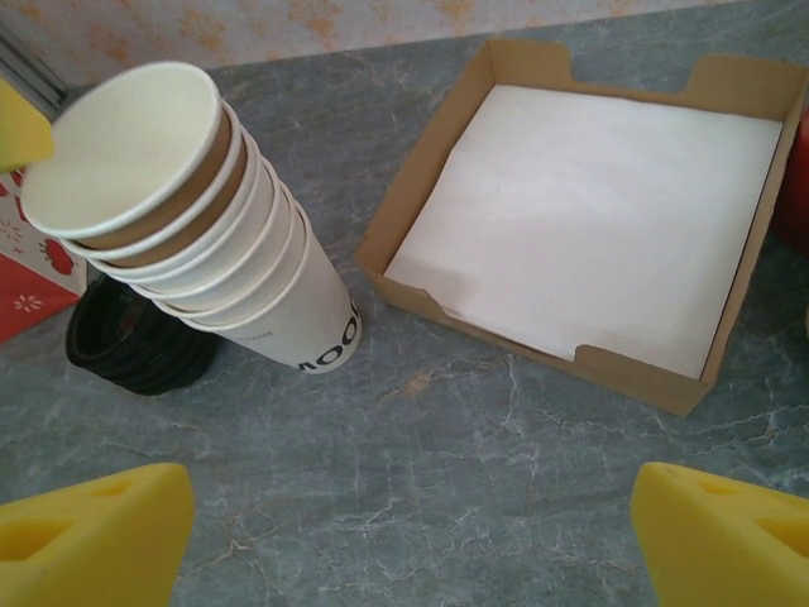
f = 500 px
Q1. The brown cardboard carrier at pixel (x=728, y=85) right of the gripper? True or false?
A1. true

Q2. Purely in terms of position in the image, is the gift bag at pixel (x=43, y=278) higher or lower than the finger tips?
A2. higher

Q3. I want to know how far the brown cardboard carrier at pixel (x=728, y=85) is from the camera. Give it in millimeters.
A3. 312

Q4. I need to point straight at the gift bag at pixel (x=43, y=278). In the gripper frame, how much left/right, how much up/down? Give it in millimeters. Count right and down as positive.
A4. (-309, 92)

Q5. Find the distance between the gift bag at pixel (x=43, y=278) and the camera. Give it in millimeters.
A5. 412

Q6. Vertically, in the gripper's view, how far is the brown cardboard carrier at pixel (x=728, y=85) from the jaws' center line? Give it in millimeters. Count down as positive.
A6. -59

